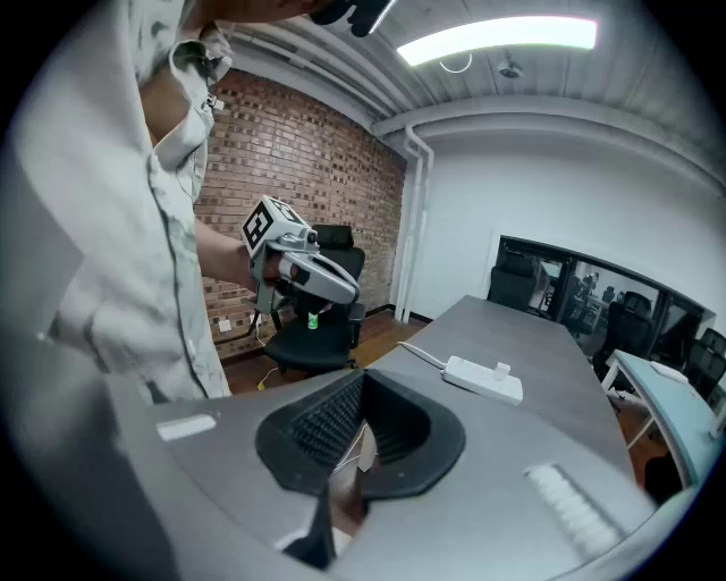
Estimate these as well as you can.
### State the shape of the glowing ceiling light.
A long, slightly curved bar

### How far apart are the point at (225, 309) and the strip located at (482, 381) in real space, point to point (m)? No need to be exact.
1.5

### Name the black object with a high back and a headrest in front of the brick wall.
An office chair

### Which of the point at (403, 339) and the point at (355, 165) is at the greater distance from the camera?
point at (403, 339)

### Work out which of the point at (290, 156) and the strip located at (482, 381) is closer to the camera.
strip located at (482, 381)

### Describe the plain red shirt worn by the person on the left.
The person's shirt isn't plain red; it is a pale, whitish shirt with a grey-green pattern.

